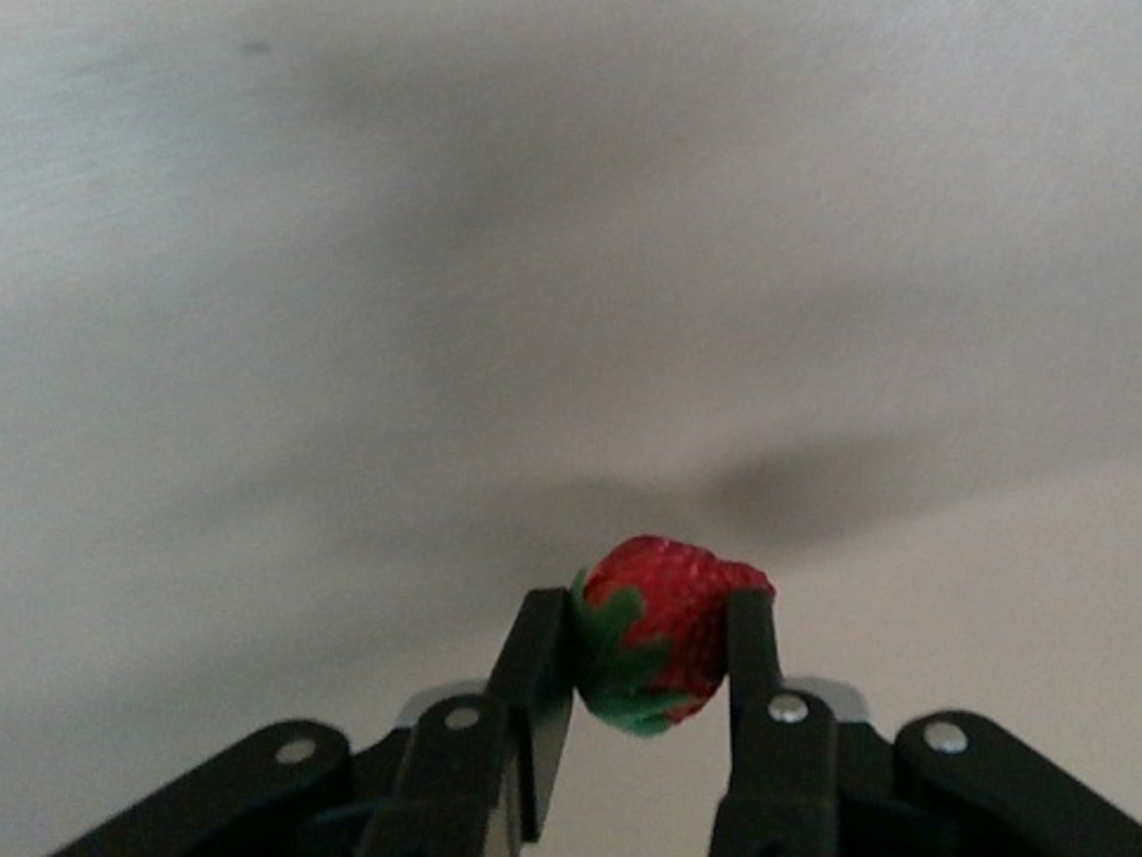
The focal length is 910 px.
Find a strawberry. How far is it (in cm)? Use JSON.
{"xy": [651, 606], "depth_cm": 14.5}
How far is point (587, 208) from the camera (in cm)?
17.4
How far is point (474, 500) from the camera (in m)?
0.20
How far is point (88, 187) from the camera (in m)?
0.17
